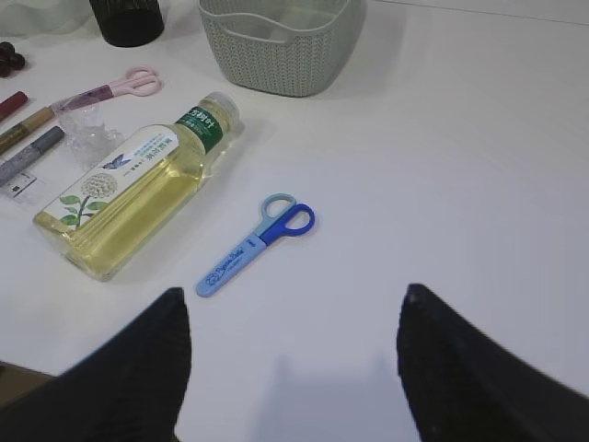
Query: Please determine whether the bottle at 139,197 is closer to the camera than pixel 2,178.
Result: yes
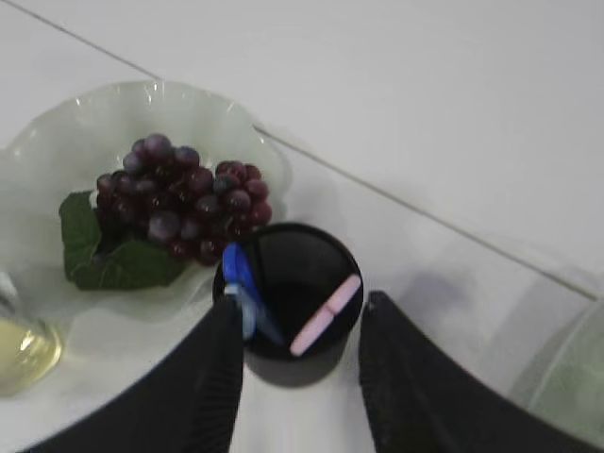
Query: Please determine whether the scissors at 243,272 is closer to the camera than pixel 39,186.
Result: yes
